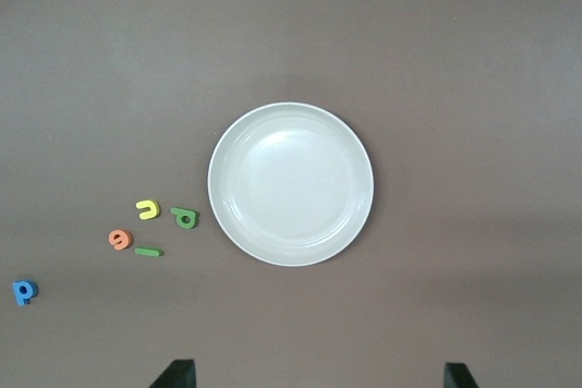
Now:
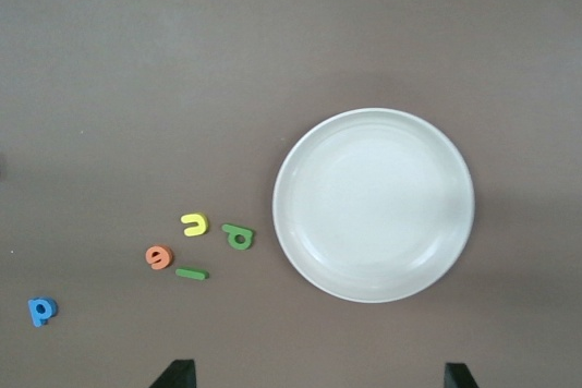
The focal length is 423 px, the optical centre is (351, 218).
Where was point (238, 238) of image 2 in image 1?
[184, 218]
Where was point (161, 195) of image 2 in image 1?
[119, 186]
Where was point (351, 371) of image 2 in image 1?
[289, 330]
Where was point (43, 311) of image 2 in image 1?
[25, 291]
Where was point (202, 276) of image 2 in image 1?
[157, 253]
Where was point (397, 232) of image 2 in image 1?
[316, 206]
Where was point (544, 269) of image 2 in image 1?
[444, 232]
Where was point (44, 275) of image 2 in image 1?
[24, 260]
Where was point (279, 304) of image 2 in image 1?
[224, 274]
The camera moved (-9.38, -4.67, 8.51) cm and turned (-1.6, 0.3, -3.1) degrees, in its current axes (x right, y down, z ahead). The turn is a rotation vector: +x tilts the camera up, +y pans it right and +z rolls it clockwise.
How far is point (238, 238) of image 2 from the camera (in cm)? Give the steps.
Match in image 1: (184, 218)
Lens distortion: small
With the camera's turn undone = (184, 218) rotated by (1.6, -0.3, 3.1) degrees = (182, 197)
Disparity in x = 182 − 238 = -56 px
Pixels from centre = 182 − 351 = -169 px
Depth = (focal length × move right − pixels from centre × move ahead) ÷ disparity = (423 × (-9.38) − (-169) × 8.51) ÷ (-56) = (-3967.74 − (-1438.19)) ÷ (-56) = -2529.55 ÷ (-56) = 45.2 cm
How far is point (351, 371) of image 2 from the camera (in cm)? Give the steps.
Match in image 1: (289, 330)
Lens distortion: small
With the camera's turn undone = (289, 330) rotated by (1.6, -0.3, 3.1) degrees = (282, 314)
Disparity in x = 282 − 351 = -69 px
Pixels from centre = 282 − 351 = -69 px
Depth = (focal length × move right − pixels from centre × move ahead) ÷ disparity = (423 × (-9.38) − (-69) × 8.51) ÷ (-69) = (-3967.74 − (-587.19)) ÷ (-69) = -3380.55 ÷ (-69) = 49.0 cm
